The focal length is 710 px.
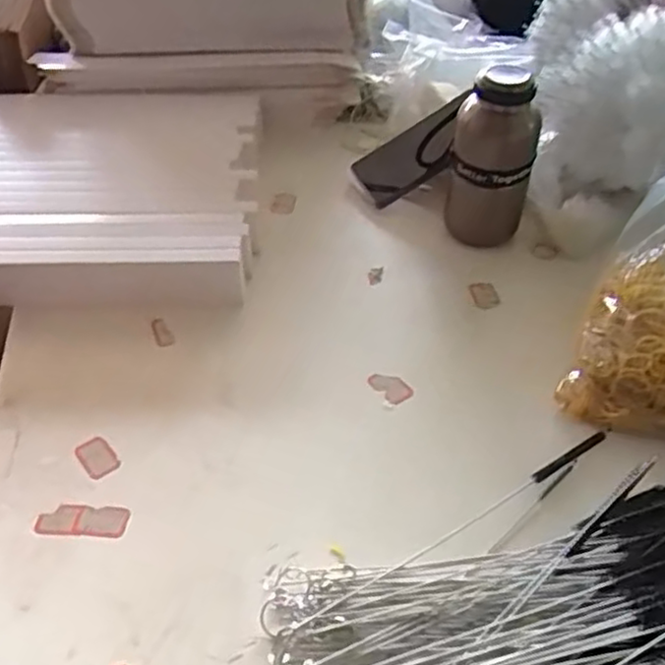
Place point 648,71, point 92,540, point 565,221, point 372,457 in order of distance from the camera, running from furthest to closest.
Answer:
1. point 565,221
2. point 648,71
3. point 372,457
4. point 92,540

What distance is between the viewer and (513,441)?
1.694ft

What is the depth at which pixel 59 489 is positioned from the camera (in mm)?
511

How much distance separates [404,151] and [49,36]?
1.787 feet

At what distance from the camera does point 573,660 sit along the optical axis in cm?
37.5

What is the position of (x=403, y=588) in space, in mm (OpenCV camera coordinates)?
(44, 158, 437)

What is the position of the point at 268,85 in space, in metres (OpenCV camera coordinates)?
(-0.076, -0.293, 0.841)

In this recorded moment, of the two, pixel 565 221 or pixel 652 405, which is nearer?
pixel 652 405

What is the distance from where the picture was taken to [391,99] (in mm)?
852

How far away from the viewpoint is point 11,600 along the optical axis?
0.444m

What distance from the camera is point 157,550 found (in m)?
0.473

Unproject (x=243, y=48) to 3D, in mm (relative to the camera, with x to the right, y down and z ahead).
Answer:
(-104, -333, 833)

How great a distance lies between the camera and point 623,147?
0.631m

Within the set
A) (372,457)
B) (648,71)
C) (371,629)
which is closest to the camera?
(371,629)

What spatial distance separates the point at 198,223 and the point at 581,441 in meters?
0.376

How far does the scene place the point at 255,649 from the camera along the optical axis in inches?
16.73

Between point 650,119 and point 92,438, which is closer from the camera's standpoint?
point 92,438

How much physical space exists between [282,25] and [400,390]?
492mm

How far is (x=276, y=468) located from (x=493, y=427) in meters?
0.164

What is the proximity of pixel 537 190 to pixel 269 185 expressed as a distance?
290 millimetres

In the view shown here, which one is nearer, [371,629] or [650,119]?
[371,629]

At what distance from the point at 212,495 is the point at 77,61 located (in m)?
0.577

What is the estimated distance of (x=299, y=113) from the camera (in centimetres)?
84.4
